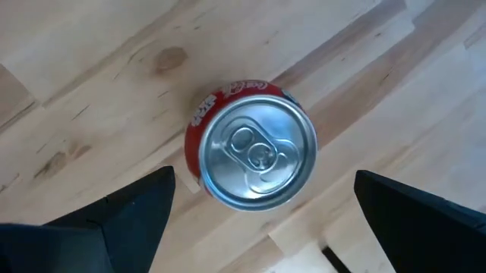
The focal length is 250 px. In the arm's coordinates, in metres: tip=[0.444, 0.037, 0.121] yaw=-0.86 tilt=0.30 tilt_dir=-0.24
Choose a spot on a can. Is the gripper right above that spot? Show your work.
Can: pixel (250, 145)
Going straight down, the gripper lands at: (248, 156)
Gap right in the image ≈ 0.002 m
Gap up in the image ≈ 0.008 m
Image right, in the arm's axes = (cos(yaw), sin(yaw)) = (cos(-0.86), sin(-0.86)) = (0.652, -0.758)
Image up, in the arm's axes = (-sin(yaw), cos(yaw)) = (0.758, 0.652)
Move = gap right × image right + gap up × image up = 0.002 × (0.652, -0.758) + 0.008 × (0.758, 0.652) = (0.007, 0.004) m
New position = tip + move = (0.444, 0.037) + (0.007, 0.004) = (0.451, 0.041) m
Length of the move = √(0.007² + 0.004²) = 0.008 m
Lined up (within 0.02 m)? 0.008 < 0.02, so yes
